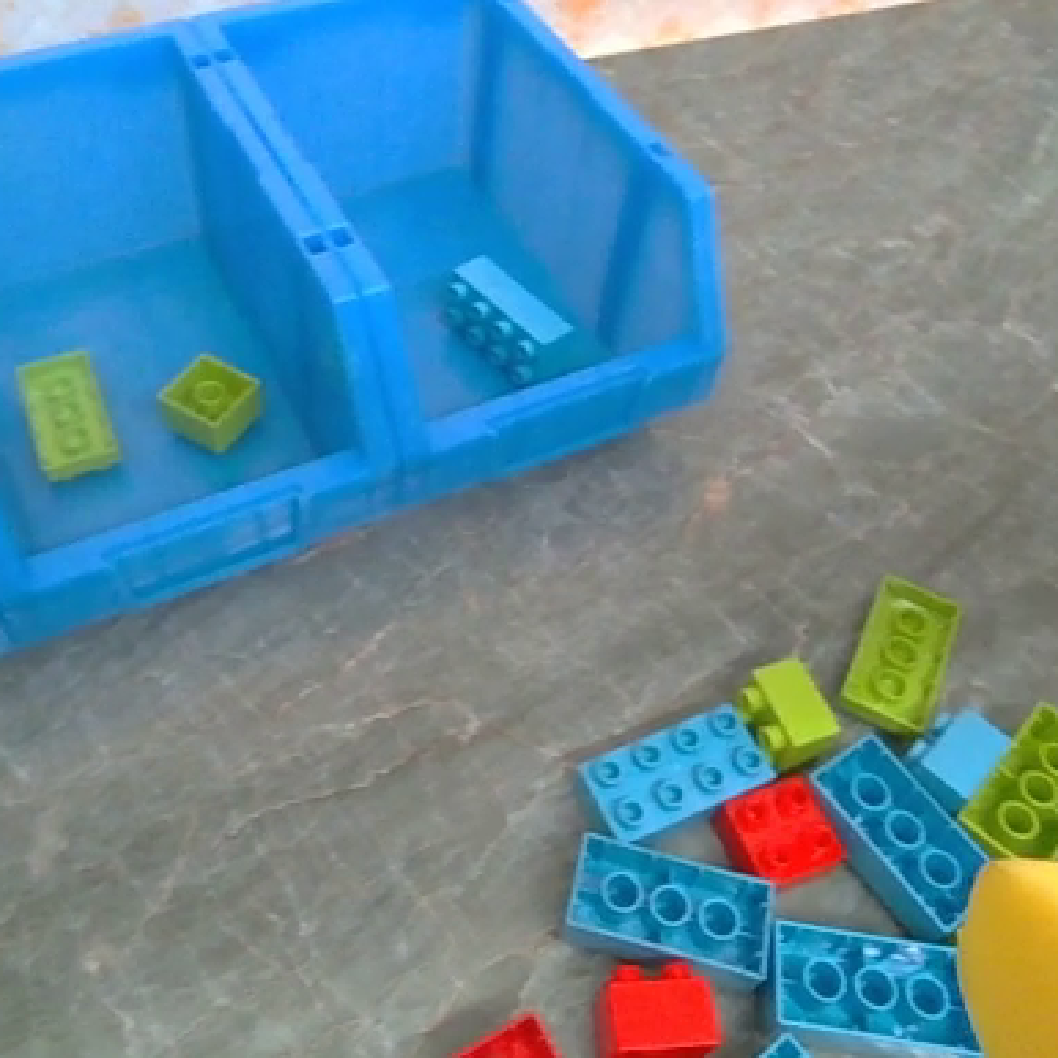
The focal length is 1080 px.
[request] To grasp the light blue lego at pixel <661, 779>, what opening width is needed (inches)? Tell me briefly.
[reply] Approximately 1.3 in.
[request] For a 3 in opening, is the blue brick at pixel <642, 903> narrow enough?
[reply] Yes
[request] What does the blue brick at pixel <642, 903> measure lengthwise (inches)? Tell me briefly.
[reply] I'd say 2.5 in.
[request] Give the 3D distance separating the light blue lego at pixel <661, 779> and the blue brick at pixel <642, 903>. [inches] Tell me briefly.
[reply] They're about 1.7 in apart.
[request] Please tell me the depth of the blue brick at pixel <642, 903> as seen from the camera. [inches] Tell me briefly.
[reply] Estimated at 13.9 in.
